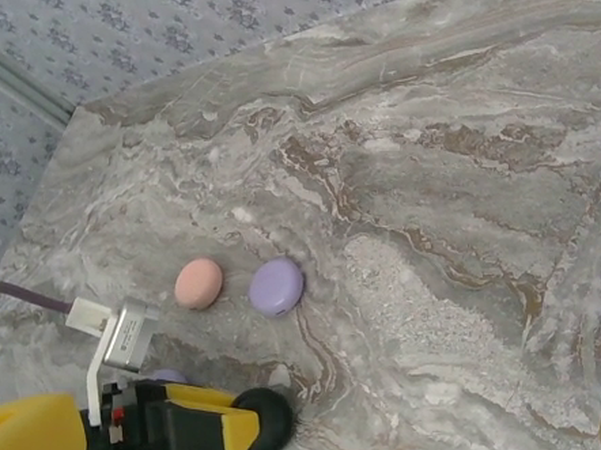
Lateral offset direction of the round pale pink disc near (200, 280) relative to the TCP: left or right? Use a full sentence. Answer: With respect to the fingers, the round pale pink disc near (200, 280) is located on the left.
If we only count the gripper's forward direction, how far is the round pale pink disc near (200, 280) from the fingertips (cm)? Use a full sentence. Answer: Depth-wise, along the approach, the round pale pink disc near (200, 280) lies in front of the fingers by 34.8 centimetres.
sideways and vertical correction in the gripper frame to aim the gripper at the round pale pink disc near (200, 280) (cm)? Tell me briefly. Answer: Move 12.5 centimetres left and 19.4 centimetres down.
